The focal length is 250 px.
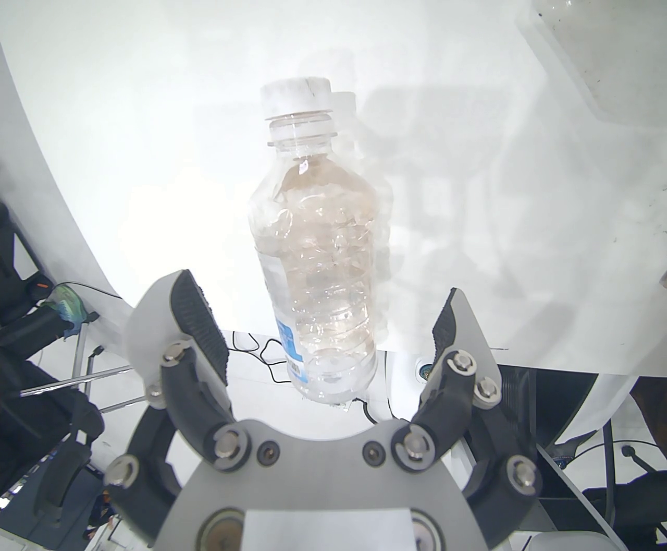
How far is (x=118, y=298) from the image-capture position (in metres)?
1.306

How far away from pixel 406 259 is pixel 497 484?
12.7 centimetres

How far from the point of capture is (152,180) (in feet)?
0.584

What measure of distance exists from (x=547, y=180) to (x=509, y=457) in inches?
5.44

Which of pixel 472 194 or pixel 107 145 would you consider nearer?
pixel 472 194

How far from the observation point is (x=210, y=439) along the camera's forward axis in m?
0.062

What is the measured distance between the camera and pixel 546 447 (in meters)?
0.623

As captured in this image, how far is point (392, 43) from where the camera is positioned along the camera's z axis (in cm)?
11.0

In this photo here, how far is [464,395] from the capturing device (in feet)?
0.238

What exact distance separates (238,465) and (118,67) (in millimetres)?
220

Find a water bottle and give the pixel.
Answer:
(315, 261)

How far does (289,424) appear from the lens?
1.503 meters

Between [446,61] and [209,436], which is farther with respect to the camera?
[446,61]

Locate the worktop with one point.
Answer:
(469, 156)

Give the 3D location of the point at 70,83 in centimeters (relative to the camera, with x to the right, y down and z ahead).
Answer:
(-17.4, -13.3, 14.9)

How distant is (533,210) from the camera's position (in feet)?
0.445

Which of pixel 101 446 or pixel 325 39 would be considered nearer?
pixel 325 39

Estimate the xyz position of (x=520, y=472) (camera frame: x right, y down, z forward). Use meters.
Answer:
(0.052, 0.052, 0.060)

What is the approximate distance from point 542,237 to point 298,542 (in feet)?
0.601
